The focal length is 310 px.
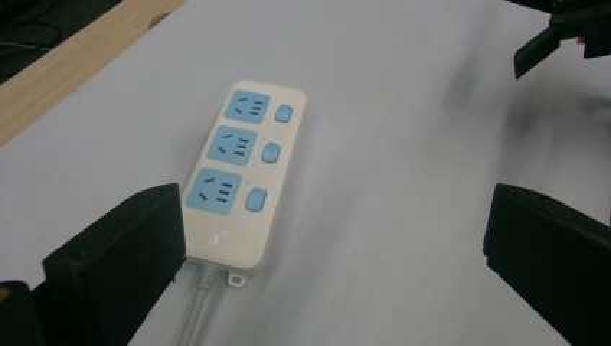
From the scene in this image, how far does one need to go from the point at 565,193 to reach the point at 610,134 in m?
0.099

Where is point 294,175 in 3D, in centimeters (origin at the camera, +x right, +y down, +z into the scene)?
(-1.0, 0.2, 27.8)

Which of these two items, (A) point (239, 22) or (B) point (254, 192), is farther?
(A) point (239, 22)

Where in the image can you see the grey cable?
[196, 309]

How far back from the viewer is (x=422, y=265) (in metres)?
0.245

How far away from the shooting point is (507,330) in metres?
0.225

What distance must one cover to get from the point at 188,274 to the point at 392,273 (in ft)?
0.510

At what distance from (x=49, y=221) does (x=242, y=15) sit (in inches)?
11.55

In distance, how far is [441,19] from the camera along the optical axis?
389mm

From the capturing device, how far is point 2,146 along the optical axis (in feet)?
0.919

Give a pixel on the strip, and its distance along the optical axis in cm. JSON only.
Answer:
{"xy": [241, 169], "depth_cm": 24.5}

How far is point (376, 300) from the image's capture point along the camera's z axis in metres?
0.231

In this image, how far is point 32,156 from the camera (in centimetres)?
27.6

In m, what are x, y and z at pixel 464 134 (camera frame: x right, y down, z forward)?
(0.157, -0.038, 0.307)

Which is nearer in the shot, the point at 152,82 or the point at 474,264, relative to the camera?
the point at 474,264

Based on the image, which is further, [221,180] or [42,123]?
[42,123]

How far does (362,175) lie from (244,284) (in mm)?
135

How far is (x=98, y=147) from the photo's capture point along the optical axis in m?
0.283

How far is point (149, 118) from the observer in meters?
0.300
